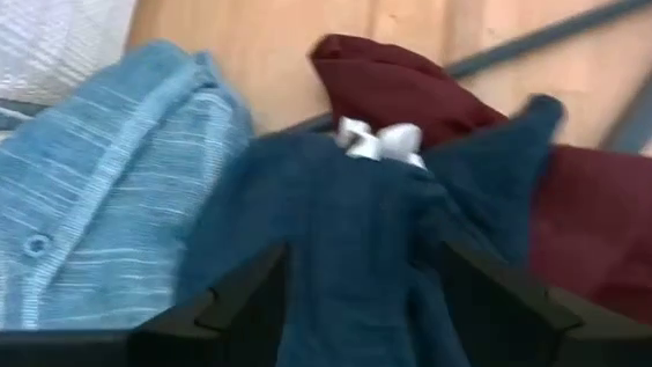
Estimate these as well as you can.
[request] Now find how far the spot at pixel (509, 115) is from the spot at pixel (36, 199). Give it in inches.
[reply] 9.6 in
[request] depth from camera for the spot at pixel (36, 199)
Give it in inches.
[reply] 5.9 in
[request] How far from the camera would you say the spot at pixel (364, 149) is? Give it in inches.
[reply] 5.9 in
